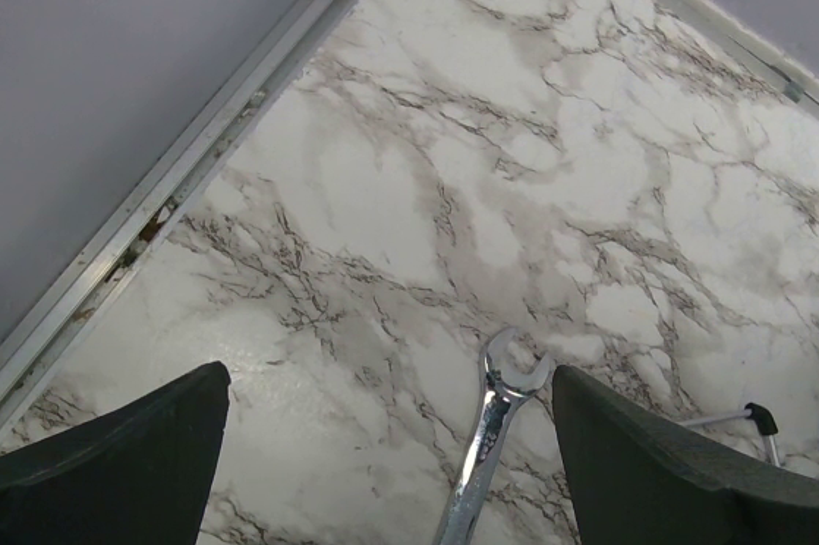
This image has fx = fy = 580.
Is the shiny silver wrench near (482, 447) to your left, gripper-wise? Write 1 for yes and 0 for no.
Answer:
0
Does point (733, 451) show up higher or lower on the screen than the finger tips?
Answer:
lower
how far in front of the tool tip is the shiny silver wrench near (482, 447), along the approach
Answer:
approx. 7.2 centimetres
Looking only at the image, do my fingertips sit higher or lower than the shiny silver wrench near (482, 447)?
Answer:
higher
